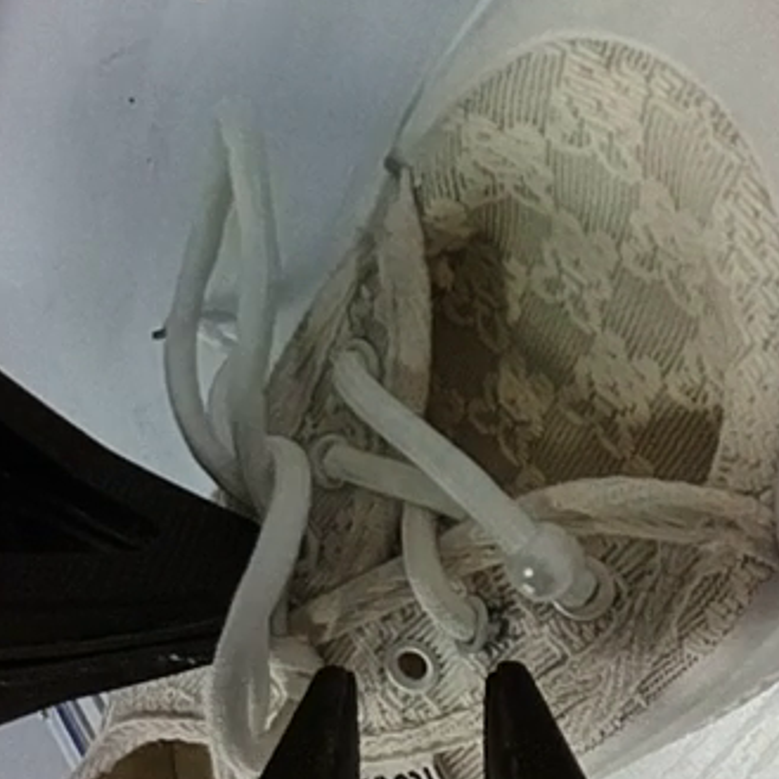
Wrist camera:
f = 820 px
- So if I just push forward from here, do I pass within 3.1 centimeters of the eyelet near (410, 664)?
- Yes
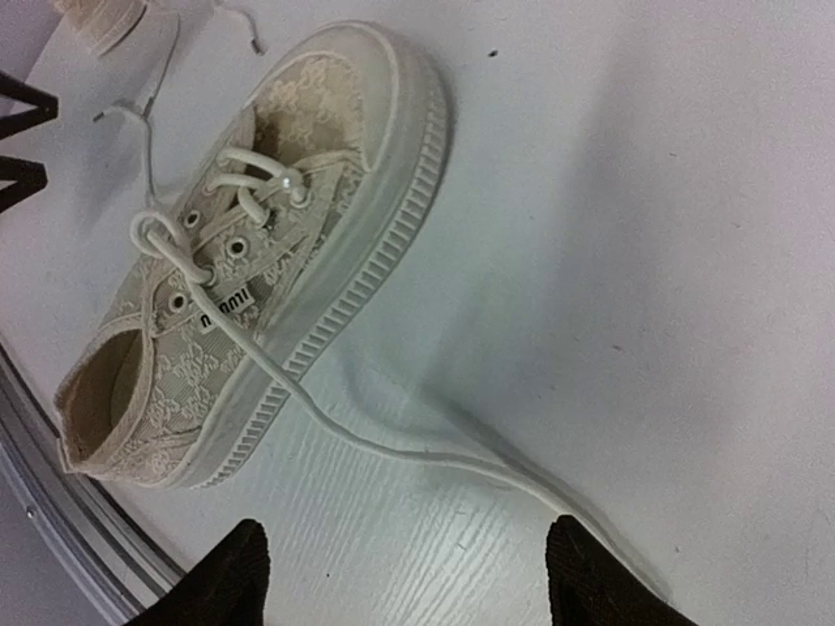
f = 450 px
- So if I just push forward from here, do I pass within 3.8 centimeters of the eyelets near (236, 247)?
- No
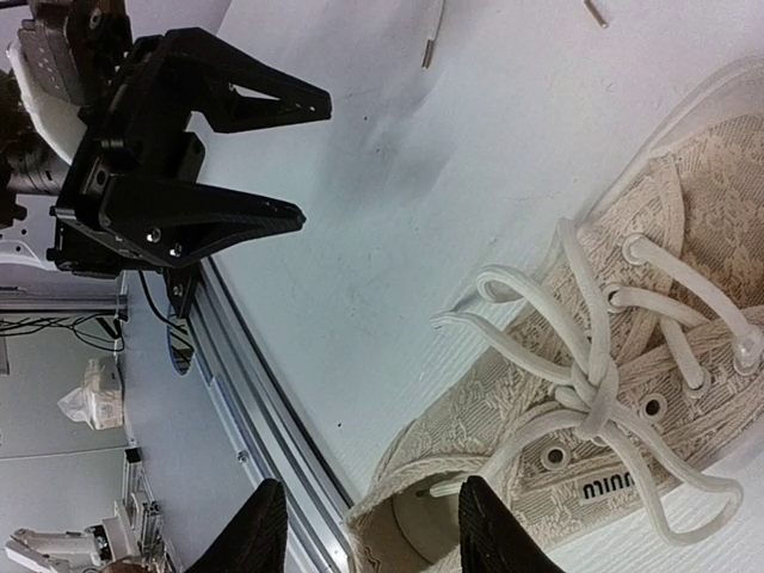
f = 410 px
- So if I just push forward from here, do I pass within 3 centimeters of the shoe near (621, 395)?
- No
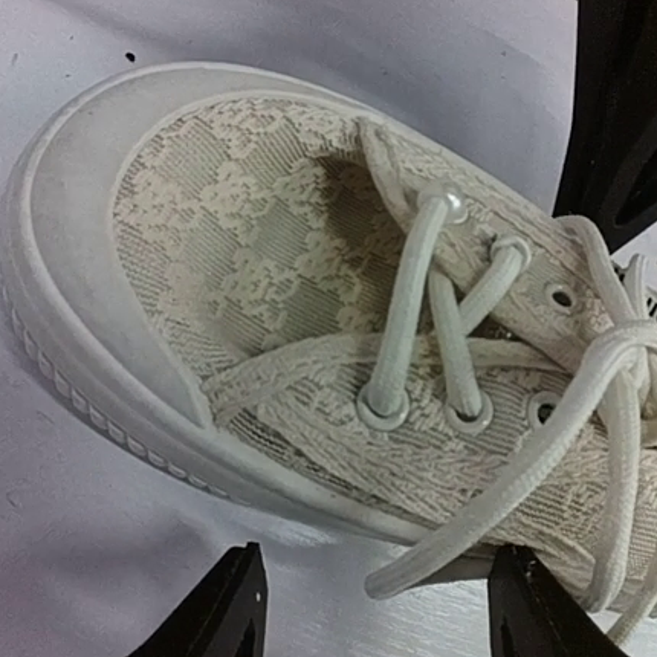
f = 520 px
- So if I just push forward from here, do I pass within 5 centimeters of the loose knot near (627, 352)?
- No
